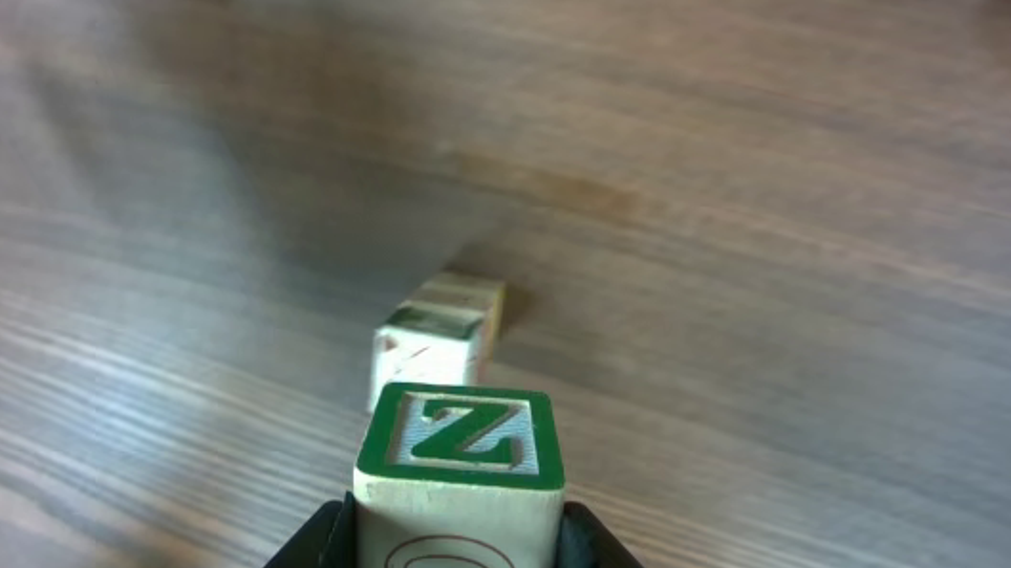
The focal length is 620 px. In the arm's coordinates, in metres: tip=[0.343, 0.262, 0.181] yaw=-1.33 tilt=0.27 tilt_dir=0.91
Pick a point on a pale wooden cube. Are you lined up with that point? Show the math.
Pale wooden cube: at (459, 469)
Going straight down, the gripper lands at: (455, 532)
Offset right in the image ≈ 0.001 m
Offset up in the image ≈ 0.011 m
Image right, in the arm's axes = (cos(yaw), sin(yaw)) = (cos(-1.33), sin(-1.33)) = (0.238, -0.971)
Image up, in the arm's axes = (-sin(yaw), cos(yaw)) = (0.971, 0.238)
Move = offset right × image right + offset up × image up = 0.001 × (0.238, -0.971) + 0.011 × (0.971, 0.238) = (0.011, 0.002) m
Goal = tip + move = (0.343, 0.262) + (0.011, 0.002) = (0.354, 0.264) m
Distance to move = √(0.011² + 0.002²) = 0.011 m
Lined up (within 0.02 m)? 0.011 < 0.02, so yes
